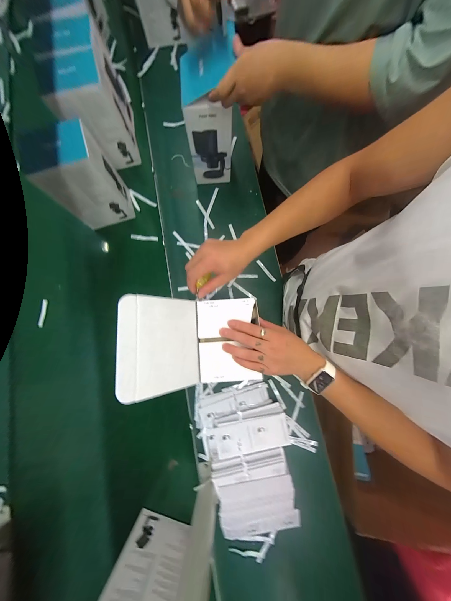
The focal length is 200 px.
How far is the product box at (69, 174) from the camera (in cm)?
55.1
